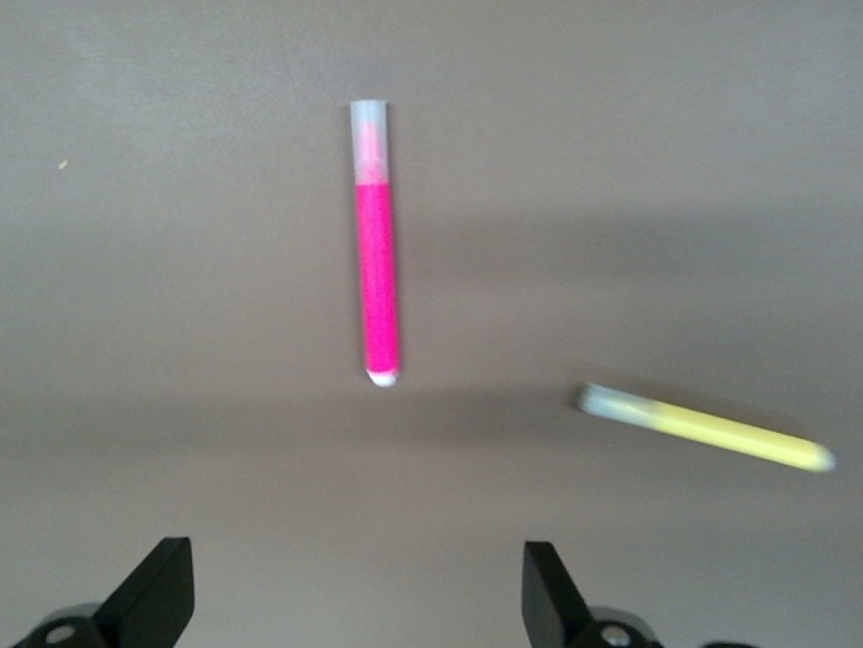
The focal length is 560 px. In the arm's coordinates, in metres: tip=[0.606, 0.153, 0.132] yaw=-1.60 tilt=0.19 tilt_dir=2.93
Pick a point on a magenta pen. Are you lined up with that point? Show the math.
Magenta pen: at (366, 115)
Spot straight below the gripper: (387, 385)
Gap right in the picture ≈ -0.007 m
Gap up in the picture ≈ 0.133 m
Picture right, in the arm's axes = (cos(yaw), sin(yaw)) = (cos(-1.60), sin(-1.60)) = (-0.029, -1.000)
Picture up, in the arm's axes = (-sin(yaw), cos(yaw)) = (1.000, -0.029)
Move = gap right · picture right + gap up · picture up = -0.007 · (-0.029, -1.000) + 0.133 · (1.000, -0.029) = (0.133, 0.003) m
Goal = tip + move = (0.606, 0.153) + (0.133, 0.003) = (0.739, 0.156) m
Distance to move = √(0.133² + 0.003²) = 0.133 m
Lined up (within 0.02 m)? 0.133 ≥ 0.02, so no
